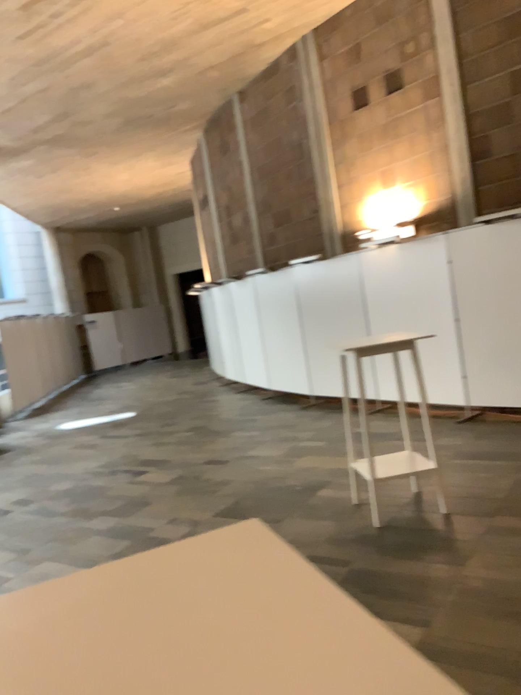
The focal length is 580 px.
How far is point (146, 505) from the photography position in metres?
4.78

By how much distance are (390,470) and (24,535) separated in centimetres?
289

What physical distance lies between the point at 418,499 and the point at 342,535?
0.71 meters

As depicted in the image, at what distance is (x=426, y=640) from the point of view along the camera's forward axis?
2.50 metres

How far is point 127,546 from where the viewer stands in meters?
4.08

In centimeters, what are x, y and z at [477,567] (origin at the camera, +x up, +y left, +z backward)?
(-119, -115, -306)

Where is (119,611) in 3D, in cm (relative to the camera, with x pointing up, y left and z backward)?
(-37, 19, -80)

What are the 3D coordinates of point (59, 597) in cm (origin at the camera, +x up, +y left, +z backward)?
(-39, 30, -87)

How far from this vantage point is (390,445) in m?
4.91

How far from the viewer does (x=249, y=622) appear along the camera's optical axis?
2.39 feet

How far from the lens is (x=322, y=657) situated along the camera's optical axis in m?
0.64

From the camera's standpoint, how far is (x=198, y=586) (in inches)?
33.0

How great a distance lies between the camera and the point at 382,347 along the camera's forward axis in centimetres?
385

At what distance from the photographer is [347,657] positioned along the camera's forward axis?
631mm
